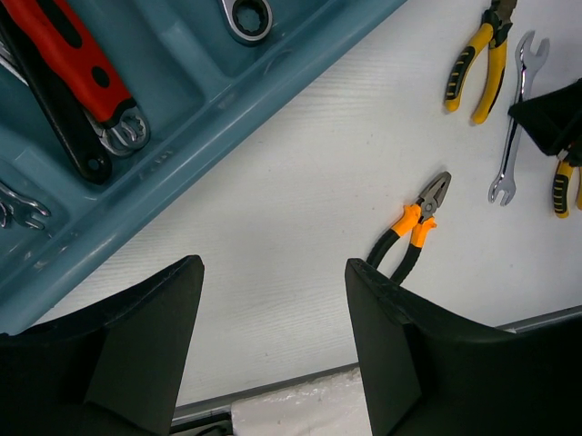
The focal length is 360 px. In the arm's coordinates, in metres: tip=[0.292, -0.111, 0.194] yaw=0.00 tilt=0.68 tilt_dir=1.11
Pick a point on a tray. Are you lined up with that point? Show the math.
Tray: at (205, 88)
Going straight down, the gripper lands at: (212, 188)
Gap right in the image ≈ -0.009 m
Gap up in the image ≈ 0.078 m
Image right, in the arm's axes = (cos(yaw), sin(yaw)) = (cos(0.00), sin(0.00)) = (1.000, 0.000)
Image up, in the arm's axes = (-sin(yaw), cos(yaw)) = (0.000, 1.000)
Move = gap right × image right + gap up × image up = -0.009 × (1.000, 0.000) + 0.078 × (0.000, 1.000) = (-0.009, 0.078) m
New position = tip + move = (0.292, -0.111) + (-0.009, 0.078) = (0.283, -0.033) m
Length of the move = √((-0.009)² + 0.078²) = 0.079 m
Lined up (within 0.02 m)? 0.079 ≥ 0.02, so no
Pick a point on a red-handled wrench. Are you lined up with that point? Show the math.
Red-handled wrench: at (74, 54)
Going straight down, the gripper lands at: (212, 188)
Gap right in the image ≈ -0.086 m
Gap up in the image ≈ 0.097 m
Image right, in the arm's axes = (cos(yaw), sin(yaw)) = (cos(0.00), sin(0.00)) = (1.000, 0.000)
Image up, in the arm's axes = (-sin(yaw), cos(yaw)) = (0.000, 1.000)
Move = gap right × image right + gap up × image up = -0.086 × (1.000, 0.000) + 0.097 × (0.000, 1.000) = (-0.086, 0.097) m
New position = tip + move = (0.292, -0.111) + (-0.086, 0.097) = (0.206, -0.014) m
Length of the move = √((-0.086)² + 0.097²) = 0.130 m
Lined up (within 0.02 m)? 0.130 ≥ 0.02, so no
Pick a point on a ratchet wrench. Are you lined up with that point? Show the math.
Ratchet wrench: at (249, 17)
Going straight down, the gripper lands at: (212, 188)
Gap right in the image ≈ 0.032 m
Gap up in the image ≈ 0.134 m
Image right, in the arm's axes = (cos(yaw), sin(yaw)) = (cos(0.00), sin(0.00)) = (1.000, 0.000)
Image up, in the arm's axes = (-sin(yaw), cos(yaw)) = (0.000, 1.000)
Move = gap right × image right + gap up × image up = 0.032 × (1.000, 0.000) + 0.134 × (0.000, 1.000) = (0.032, 0.134) m
New position = tip + move = (0.292, -0.111) + (0.032, 0.134) = (0.324, 0.023) m
Length of the move = √(0.032² + 0.134²) = 0.138 m
Lined up (within 0.02 m)? 0.138 ≥ 0.02, so no
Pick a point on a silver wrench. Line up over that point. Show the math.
Silver wrench: at (530, 63)
Going straight down, the gripper lands at: (212, 188)
Gap right in the image ≈ 0.333 m
Gap up in the image ≈ 0.118 m
Image right, in the arm's axes = (cos(yaw), sin(yaw)) = (cos(0.00), sin(0.00)) = (1.000, 0.000)
Image up, in the arm's axes = (-sin(yaw), cos(yaw)) = (0.000, 1.000)
Move = gap right × image right + gap up × image up = 0.333 × (1.000, 0.000) + 0.118 × (0.000, 1.000) = (0.333, 0.118) m
New position = tip + move = (0.292, -0.111) + (0.333, 0.118) = (0.625, 0.007) m
Length of the move = √(0.333² + 0.118²) = 0.353 m
Lined up already (within 0.02 m)? 0.353 ≥ 0.02, so no
